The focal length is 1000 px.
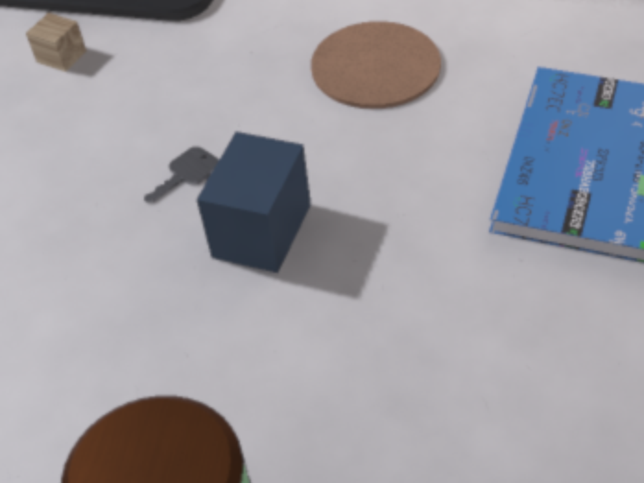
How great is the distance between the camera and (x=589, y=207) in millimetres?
572

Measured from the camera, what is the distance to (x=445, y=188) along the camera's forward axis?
0.607 meters

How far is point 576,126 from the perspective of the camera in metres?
0.617

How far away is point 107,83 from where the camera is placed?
2.285 feet

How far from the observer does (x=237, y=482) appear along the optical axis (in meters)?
0.354

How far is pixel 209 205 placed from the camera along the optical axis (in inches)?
21.56

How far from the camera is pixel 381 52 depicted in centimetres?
69.1

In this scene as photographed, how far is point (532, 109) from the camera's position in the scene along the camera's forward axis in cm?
63.0

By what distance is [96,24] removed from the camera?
74.1cm
